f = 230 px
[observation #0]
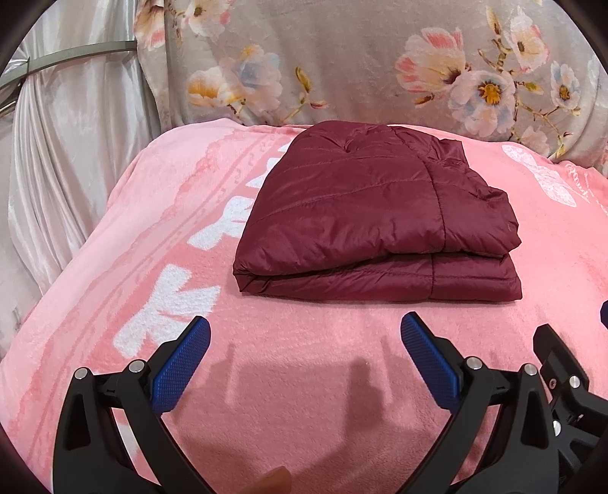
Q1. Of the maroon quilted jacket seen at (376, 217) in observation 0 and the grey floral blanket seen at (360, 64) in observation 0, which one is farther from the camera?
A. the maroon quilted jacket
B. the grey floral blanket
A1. B. the grey floral blanket

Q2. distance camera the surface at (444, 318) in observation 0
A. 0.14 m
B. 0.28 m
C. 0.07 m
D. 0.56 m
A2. A. 0.14 m

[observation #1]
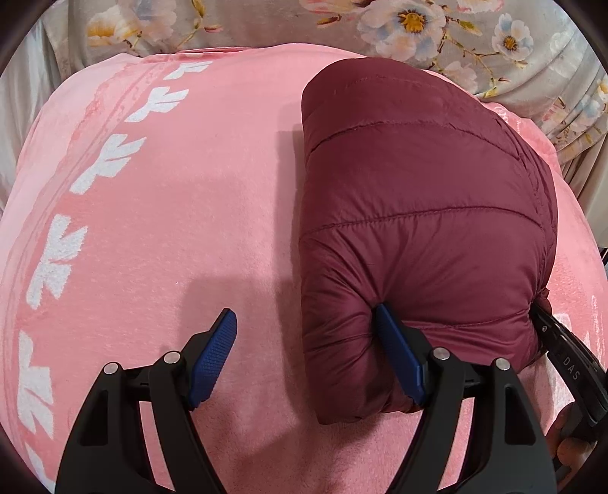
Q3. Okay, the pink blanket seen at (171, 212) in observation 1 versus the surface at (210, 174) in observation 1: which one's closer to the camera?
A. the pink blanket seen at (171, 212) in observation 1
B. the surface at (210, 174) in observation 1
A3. A. the pink blanket seen at (171, 212) in observation 1

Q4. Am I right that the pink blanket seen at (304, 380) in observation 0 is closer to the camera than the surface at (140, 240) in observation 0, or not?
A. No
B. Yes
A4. B. Yes

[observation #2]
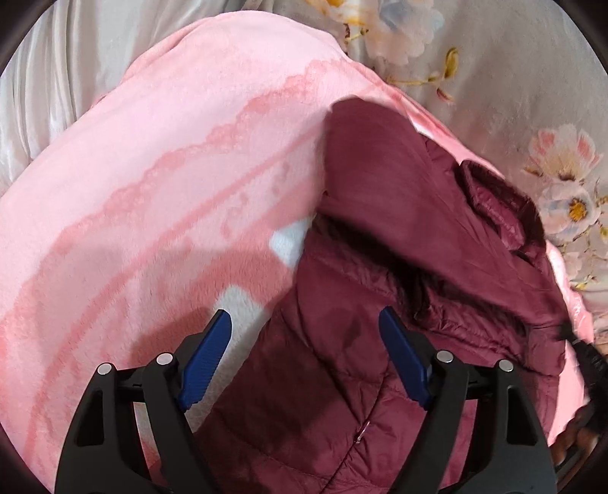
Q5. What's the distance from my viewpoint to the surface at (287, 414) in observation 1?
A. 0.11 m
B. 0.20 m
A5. A. 0.11 m

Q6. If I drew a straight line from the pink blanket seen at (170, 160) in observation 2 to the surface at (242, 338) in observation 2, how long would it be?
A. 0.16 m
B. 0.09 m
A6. A. 0.16 m

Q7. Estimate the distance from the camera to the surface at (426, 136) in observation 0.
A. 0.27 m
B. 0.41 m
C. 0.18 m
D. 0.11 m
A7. A. 0.27 m

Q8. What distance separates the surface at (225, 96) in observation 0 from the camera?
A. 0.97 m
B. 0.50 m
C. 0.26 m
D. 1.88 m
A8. B. 0.50 m

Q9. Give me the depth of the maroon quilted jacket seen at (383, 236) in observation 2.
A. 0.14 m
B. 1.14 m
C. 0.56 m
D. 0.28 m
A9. A. 0.14 m

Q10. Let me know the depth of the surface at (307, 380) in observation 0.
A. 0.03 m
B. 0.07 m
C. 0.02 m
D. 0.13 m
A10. D. 0.13 m

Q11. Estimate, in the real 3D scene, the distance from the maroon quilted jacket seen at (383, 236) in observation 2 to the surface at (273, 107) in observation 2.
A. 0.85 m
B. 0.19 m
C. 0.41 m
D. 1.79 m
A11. B. 0.19 m

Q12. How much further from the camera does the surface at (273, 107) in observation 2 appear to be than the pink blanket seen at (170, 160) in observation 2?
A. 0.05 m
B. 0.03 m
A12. A. 0.05 m

